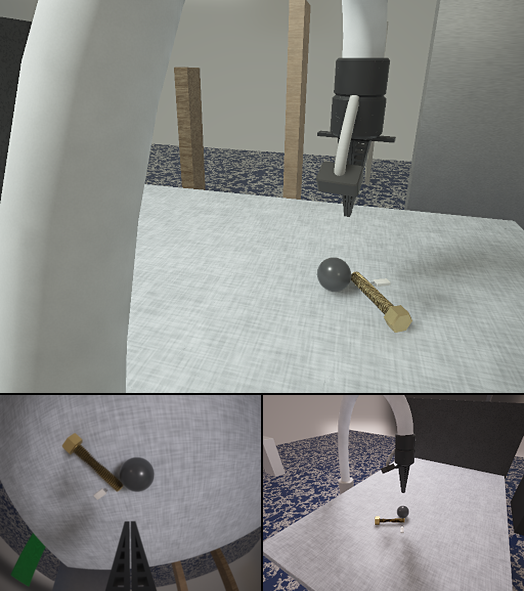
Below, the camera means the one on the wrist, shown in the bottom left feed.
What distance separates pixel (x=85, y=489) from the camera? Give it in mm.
236 millimeters.
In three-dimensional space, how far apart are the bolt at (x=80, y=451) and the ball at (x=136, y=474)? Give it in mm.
99 millimeters.
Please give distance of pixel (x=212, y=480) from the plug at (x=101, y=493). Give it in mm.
254 millimeters.
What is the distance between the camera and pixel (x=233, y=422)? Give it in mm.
153 millimeters.
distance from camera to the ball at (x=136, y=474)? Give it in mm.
163 millimeters.
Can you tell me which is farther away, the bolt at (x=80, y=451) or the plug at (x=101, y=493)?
The plug.
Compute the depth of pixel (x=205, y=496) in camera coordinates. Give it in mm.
251 millimeters.
